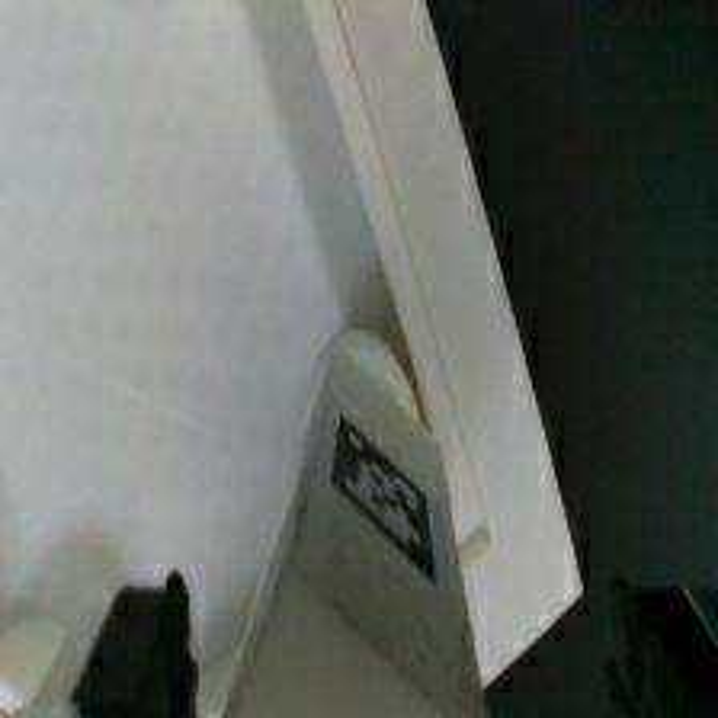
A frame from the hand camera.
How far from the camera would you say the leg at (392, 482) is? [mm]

Around 99mm

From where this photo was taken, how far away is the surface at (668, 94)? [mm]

Around 162mm

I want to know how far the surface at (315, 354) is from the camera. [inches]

Around 6.4in

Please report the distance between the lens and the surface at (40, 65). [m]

Around 0.152m

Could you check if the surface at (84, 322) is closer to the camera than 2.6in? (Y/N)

N

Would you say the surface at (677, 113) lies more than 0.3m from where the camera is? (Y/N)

N

